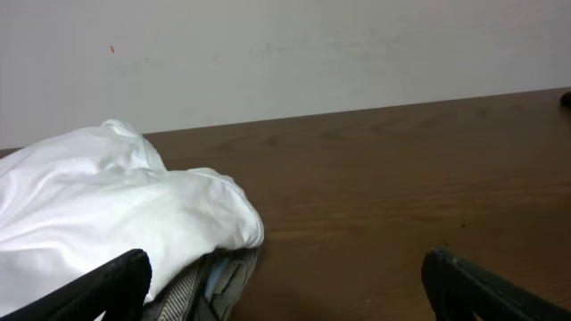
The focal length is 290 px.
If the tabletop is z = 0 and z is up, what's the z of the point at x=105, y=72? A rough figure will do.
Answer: The point at x=105, y=72 is 13 centimeters above the tabletop.
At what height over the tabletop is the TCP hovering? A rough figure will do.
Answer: To bring its tips level with the tabletop, the hand must descend 17 centimeters.
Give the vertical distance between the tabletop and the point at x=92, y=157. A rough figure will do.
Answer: Measured up from the tabletop, the point at x=92, y=157 is at 11 centimeters.
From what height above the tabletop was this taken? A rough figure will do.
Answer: The lens's height over the tabletop is 25 centimeters.
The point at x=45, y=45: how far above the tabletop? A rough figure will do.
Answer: Relative to the tabletop, the height of the point at x=45, y=45 is 18 centimeters.
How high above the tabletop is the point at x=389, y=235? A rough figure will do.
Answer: Measured up from the tabletop, the point at x=389, y=235 is at 0 centimeters.
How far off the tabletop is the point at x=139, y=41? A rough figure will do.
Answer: Measured up from the tabletop, the point at x=139, y=41 is at 17 centimeters.
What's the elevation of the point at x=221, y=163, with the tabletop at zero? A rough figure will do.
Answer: Measured up from the tabletop, the point at x=221, y=163 is at 0 centimeters.
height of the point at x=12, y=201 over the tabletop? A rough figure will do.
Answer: Relative to the tabletop, the height of the point at x=12, y=201 is 11 centimeters.
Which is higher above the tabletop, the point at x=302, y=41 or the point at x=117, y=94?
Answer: Of the point at x=302, y=41 and the point at x=117, y=94, the point at x=302, y=41 is higher.
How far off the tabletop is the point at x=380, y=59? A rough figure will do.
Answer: Measured up from the tabletop, the point at x=380, y=59 is at 11 centimeters.
